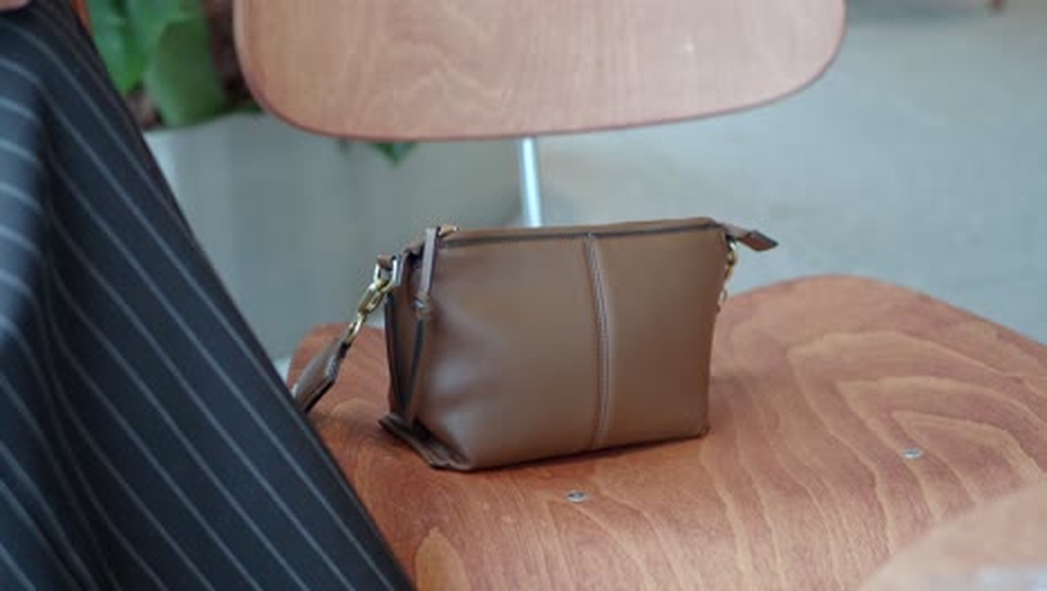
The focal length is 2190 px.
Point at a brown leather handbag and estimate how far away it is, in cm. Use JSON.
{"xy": [544, 339], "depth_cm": 128.7}
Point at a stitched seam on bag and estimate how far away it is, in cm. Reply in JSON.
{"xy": [600, 343], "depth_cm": 130.0}
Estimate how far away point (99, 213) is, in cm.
112.6
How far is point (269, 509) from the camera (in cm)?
113.5
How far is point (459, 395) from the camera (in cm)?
128.8
